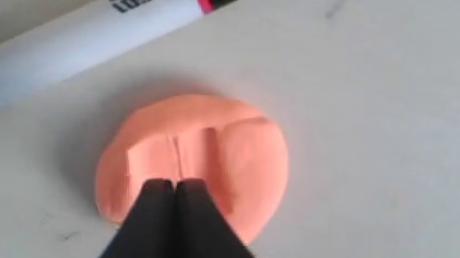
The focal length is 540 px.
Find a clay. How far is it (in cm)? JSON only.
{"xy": [232, 151], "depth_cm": 14.2}
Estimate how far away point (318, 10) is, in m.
0.15
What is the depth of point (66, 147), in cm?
15.8
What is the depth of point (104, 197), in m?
0.15
